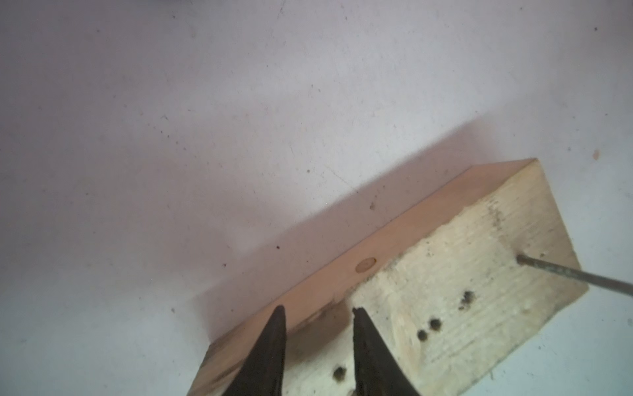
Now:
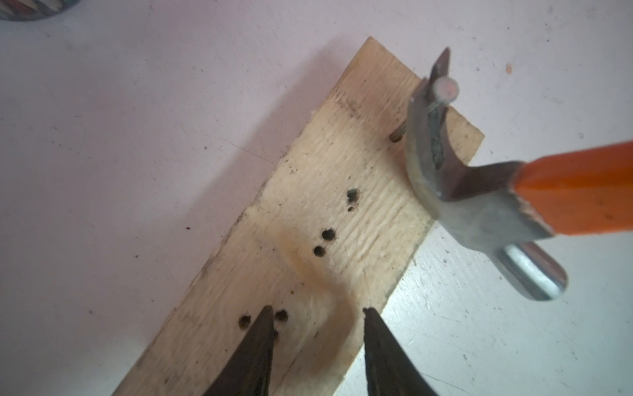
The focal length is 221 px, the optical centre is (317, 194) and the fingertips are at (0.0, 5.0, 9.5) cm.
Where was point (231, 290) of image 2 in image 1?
[339, 339]
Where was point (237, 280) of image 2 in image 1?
[347, 332]
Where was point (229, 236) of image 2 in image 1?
[355, 290]
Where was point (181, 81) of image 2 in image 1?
[297, 97]
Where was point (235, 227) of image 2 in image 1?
[363, 284]
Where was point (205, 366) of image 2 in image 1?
out of view
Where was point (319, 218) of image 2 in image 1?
[434, 306]
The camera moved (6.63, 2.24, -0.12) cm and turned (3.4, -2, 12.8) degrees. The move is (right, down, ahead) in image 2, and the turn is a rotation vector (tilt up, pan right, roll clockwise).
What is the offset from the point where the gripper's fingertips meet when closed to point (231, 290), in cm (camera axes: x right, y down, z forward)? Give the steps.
Match in image 1: (339, 339)
Lens distortion: small
Corrected for the turn = (339, 339) rotated by (-3.4, 2, -12.8) degrees = (383, 350)
Disparity in x = 383 - 231 = 152 px
Pixels from centre = 383 - 317 = 66 px
Depth = (focal length * move right - pixels from centre * move ahead) / disparity = (221 * 6.63 - 66 * (-0.12)) / 152 = (1465.23 - (-7.92)) / 152 = 1473.15 / 152 = 9.7 cm
Right of the camera: about -3.8 cm
Down from the camera: about 3.9 cm
Offset = (right, down, depth) - fingertips = (-3.8, 3.9, 9.7) - (0.0, 5.0, 9.5) = (-3.8, -1.1, 0.2) cm
Would the fingertips close on that exact spot? maybe
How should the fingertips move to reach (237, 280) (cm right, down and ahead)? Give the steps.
Match in image 1: (347, 332)
Lens distortion: small
Corrected for the turn = (347, 332) rotated by (-3.4, 2, -12.8) degrees = (389, 340)
Disparity in x = 389 - 237 = 152 px
Pixels from centre = 389 - 317 = 72 px
Depth = (focal length * move right - pixels from centre * move ahead) / disparity = (221 * 6.63 - 72 * (-0.12)) / 152 = (1465.23 - (-8.64)) / 152 = 1473.87 / 152 = 9.7 cm
Right of the camera: about -3.5 cm
Down from the camera: about 3.6 cm
Offset = (right, down, depth) - fingertips = (-3.5, 3.6, 9.7) - (0.0, 5.0, 9.5) = (-3.5, -1.4, 0.2) cm
Would the fingertips close on that exact spot? maybe
